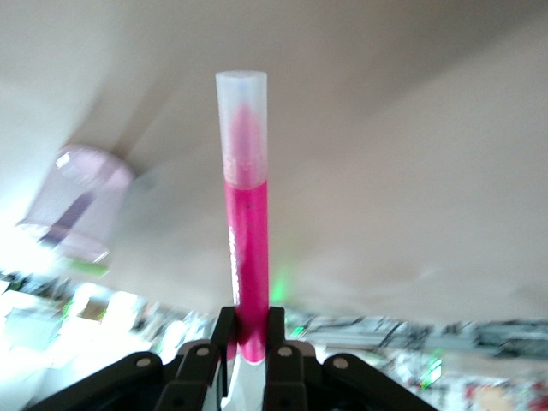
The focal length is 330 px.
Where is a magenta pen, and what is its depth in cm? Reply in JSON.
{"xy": [241, 89], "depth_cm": 10.0}
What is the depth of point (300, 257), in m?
0.54
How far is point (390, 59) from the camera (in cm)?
20.1
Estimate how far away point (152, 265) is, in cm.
75.8
